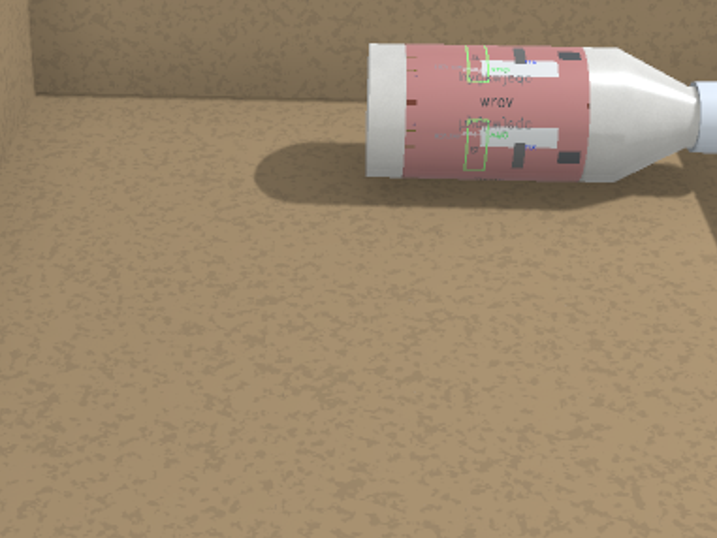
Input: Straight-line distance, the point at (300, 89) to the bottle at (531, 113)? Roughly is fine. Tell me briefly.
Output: Best guess: 144 mm.
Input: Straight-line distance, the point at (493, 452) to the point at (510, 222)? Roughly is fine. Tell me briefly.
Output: Best guess: 150 mm.
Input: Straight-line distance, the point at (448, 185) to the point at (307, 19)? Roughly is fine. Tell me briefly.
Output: Best guess: 115 mm.
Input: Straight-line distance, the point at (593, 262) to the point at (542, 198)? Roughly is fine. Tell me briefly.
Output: Best guess: 53 mm.
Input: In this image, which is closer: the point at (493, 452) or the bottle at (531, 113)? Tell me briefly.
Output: That would be the point at (493, 452).
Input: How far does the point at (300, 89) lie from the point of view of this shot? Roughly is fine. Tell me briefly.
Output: Roughly 696 mm from the viewpoint.
